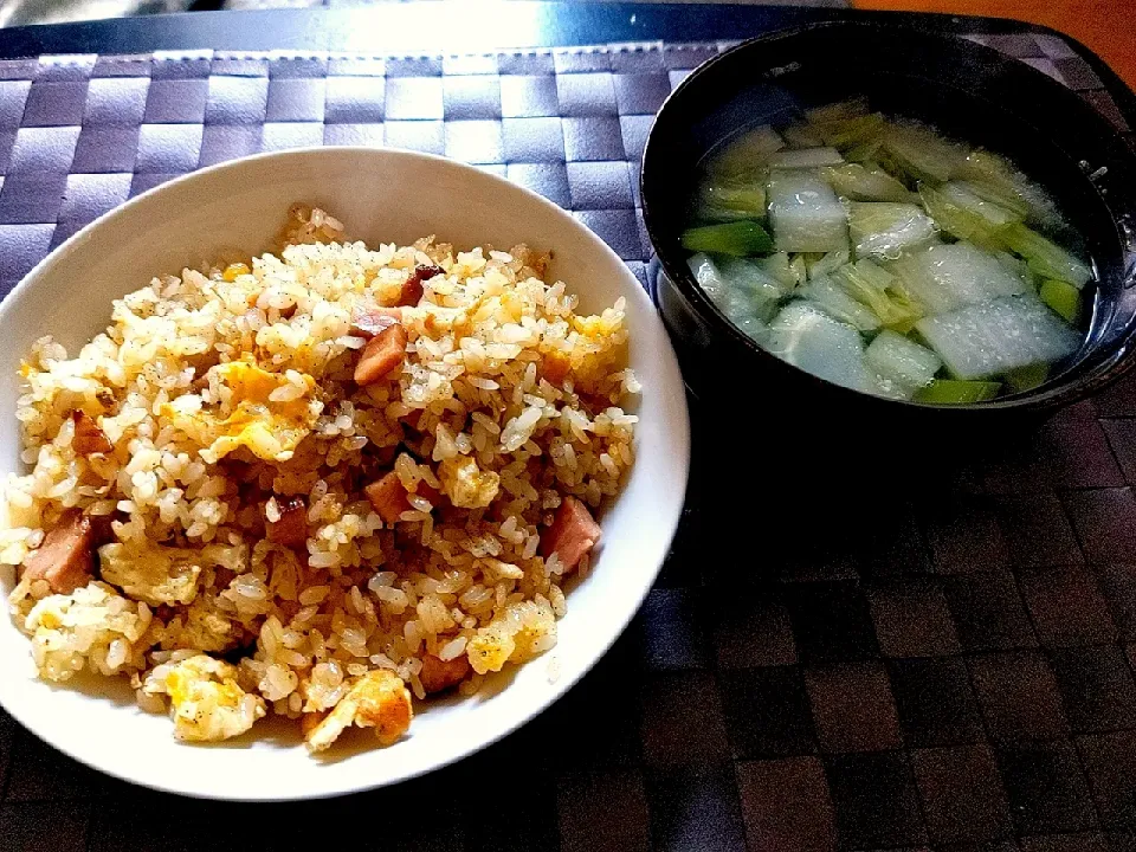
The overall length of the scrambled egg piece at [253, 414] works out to 37 millimetres.
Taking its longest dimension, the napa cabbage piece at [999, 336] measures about 44 millimetres.
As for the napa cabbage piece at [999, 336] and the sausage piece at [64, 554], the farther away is the napa cabbage piece.
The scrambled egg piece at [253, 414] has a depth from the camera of 313 millimetres.
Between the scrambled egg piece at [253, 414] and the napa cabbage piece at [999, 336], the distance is 206 millimetres.
